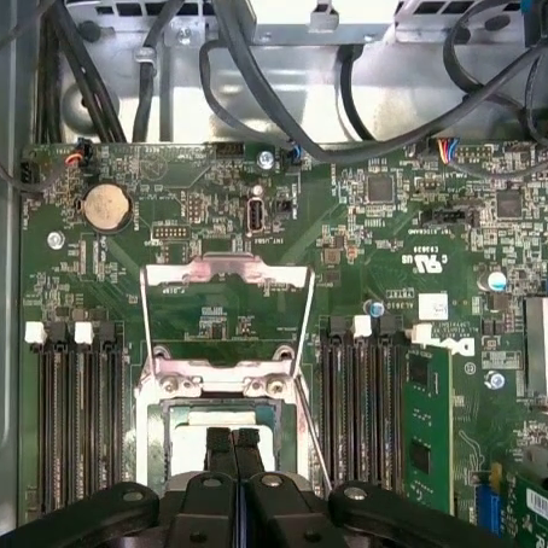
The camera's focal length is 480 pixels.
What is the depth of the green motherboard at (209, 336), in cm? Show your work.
Real size ~ 21.8 cm
Edge pixels: (24, 335), (528, 339)
Size in the image = sqrt((528 - 24)**2 + (339 - 335)**2) = 504 px
Depth = focal length * real size / size in the image = 480 * 21.8 / 504 = 20.8 cm
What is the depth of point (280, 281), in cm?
20.9
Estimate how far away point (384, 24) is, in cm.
13.7
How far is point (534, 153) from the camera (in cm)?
21.5
